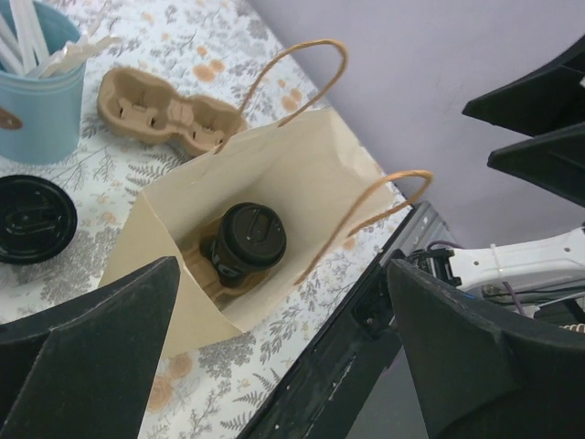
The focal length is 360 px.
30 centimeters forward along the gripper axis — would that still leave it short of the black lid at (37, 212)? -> nope
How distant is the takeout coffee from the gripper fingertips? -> 27.2 centimeters
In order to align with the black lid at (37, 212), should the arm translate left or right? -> left
